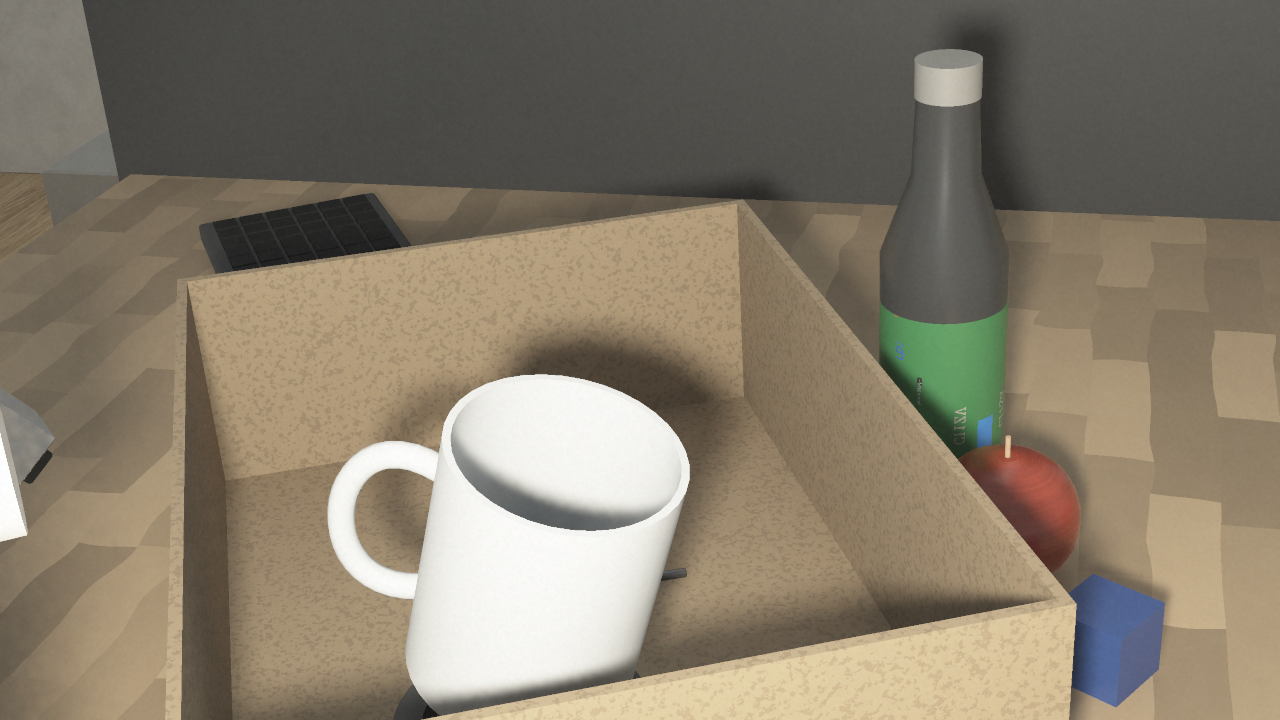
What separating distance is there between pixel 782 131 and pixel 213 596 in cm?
62.4

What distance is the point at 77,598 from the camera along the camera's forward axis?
832mm

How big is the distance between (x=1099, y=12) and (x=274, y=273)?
1.908ft

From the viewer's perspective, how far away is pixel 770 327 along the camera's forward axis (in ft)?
2.93

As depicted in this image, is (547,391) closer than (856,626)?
Yes

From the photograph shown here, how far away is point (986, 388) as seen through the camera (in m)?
0.81

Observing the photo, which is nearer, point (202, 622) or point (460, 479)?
point (460, 479)

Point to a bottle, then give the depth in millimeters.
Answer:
[947,265], 774 millimeters

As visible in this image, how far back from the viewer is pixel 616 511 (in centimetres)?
65.7

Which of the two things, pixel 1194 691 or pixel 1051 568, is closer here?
pixel 1194 691

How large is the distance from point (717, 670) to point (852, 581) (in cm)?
25.8

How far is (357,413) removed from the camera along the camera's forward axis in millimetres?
922

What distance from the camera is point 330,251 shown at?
116.7 cm

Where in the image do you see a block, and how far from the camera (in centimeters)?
[1114,639], 69.9 centimeters

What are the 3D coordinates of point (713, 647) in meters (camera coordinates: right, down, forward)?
(0.033, 0.128, 0.761)

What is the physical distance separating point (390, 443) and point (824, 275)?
56.5 centimetres

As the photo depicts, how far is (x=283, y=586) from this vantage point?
2.708 feet

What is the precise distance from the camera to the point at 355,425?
0.93 m

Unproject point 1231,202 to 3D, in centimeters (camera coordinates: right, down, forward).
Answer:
(40.2, -10.7, 116.3)
